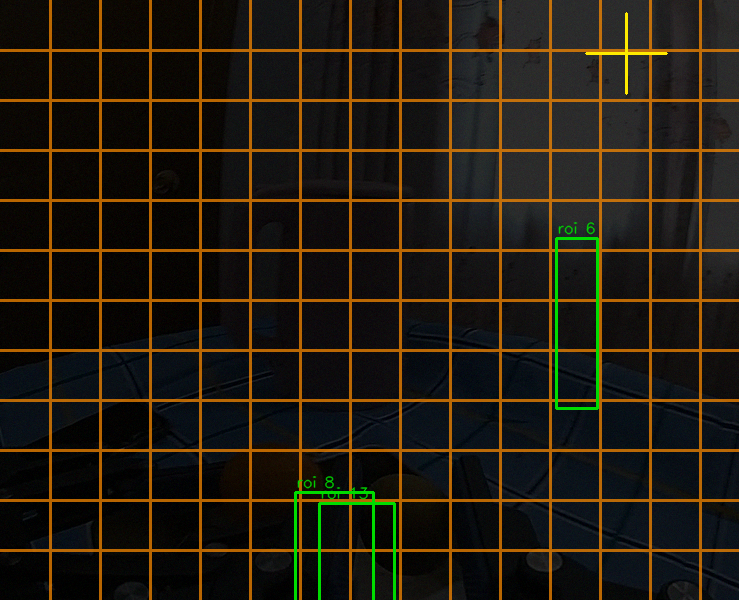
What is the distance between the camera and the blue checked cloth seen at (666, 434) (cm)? The blue checked cloth seen at (666, 434) sits about 33.8 cm away.
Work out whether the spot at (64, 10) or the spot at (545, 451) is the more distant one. The spot at (64, 10), I'd say.
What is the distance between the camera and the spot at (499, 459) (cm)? 36.8 cm from the camera.
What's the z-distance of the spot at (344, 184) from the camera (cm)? It's about 42.8 cm away.
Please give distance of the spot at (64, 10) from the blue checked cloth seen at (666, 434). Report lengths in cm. approx 131.0 cm
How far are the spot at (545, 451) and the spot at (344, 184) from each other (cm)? ~30.0 cm
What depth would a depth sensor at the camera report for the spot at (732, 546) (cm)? That's 23.2 cm.
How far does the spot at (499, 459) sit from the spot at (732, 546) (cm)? Just about 21.2 cm.
